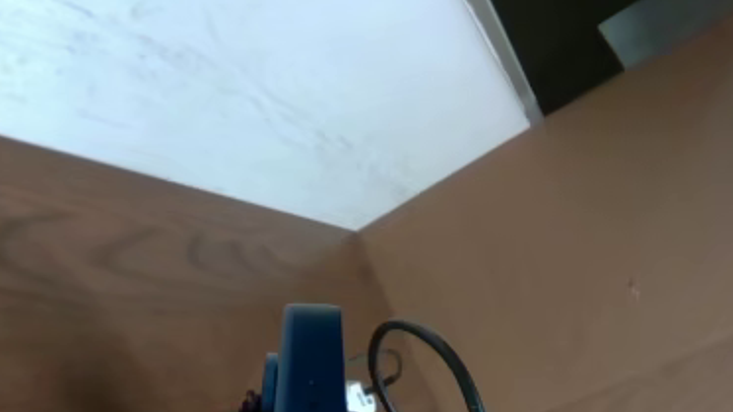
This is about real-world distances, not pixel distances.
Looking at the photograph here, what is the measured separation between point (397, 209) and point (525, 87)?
32.3cm

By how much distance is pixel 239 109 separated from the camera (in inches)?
24.68

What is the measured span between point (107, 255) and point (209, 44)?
0.200m

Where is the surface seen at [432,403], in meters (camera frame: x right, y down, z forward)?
(0.105, 0.325, 1.064)

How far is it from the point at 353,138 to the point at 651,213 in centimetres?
47.0

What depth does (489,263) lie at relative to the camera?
3.521ft

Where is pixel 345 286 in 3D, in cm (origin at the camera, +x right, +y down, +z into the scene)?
(-3.5, 12.6, 100.0)

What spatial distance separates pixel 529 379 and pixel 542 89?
0.461 metres

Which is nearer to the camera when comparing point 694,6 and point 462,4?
point 462,4

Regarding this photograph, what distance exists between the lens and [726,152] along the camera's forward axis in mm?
948

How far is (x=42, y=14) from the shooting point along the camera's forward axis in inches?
15.95

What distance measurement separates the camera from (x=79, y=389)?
0.429 meters

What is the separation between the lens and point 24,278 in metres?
0.435

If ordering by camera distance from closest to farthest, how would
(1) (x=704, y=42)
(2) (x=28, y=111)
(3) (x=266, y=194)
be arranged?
1. (2) (x=28, y=111)
2. (3) (x=266, y=194)
3. (1) (x=704, y=42)

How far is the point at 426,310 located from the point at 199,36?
72.2 cm

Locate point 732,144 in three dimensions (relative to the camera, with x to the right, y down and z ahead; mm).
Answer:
(504, -84, 946)

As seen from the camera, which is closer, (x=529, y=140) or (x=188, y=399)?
(x=188, y=399)

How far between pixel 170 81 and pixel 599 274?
72.5cm

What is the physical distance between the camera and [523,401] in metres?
1.022

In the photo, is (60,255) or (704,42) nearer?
(60,255)

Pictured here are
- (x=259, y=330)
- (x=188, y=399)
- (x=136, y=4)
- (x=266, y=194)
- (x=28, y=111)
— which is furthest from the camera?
(x=266, y=194)

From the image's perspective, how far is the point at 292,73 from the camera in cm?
61.8

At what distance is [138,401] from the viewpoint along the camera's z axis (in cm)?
47.6
